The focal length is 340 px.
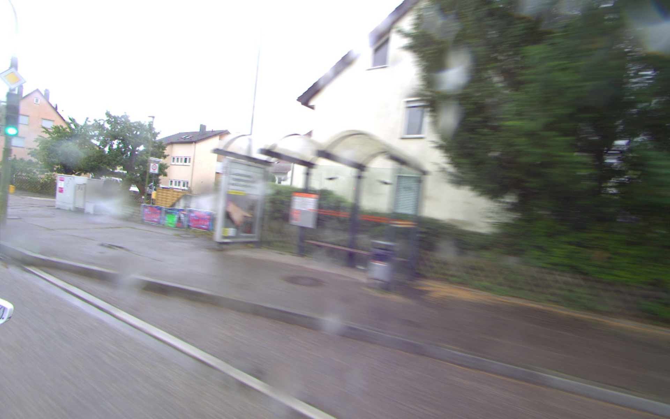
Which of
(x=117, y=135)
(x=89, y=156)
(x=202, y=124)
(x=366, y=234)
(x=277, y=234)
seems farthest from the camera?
(x=202, y=124)

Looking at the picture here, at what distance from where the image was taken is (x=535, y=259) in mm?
6596

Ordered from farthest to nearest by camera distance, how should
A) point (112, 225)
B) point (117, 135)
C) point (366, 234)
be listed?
point (117, 135), point (112, 225), point (366, 234)

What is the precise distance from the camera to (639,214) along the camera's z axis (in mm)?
5781

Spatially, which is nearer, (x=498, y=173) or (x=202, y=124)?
(x=498, y=173)

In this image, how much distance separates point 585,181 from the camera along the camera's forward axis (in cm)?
601

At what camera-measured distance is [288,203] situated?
10.0m

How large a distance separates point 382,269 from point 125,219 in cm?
1263

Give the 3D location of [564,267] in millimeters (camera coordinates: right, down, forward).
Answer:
(4088, 840, 6167)

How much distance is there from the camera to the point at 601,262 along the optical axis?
5.95 m

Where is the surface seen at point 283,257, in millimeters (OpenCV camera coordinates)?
(-1329, 923, 8678)

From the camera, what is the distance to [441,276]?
24.1 feet

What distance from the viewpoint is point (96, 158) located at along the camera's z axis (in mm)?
28672

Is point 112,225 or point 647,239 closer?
point 647,239

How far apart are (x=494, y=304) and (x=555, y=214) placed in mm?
2121

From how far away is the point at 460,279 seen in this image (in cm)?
708

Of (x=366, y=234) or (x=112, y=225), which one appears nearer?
(x=366, y=234)

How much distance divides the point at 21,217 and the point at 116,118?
76.0 ft

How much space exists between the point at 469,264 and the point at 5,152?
53.4m

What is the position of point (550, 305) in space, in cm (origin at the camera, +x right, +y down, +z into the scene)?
(384, 150, 618)

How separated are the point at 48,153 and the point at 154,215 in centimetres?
2609

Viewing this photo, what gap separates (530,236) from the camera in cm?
656

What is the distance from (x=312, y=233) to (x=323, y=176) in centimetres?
606
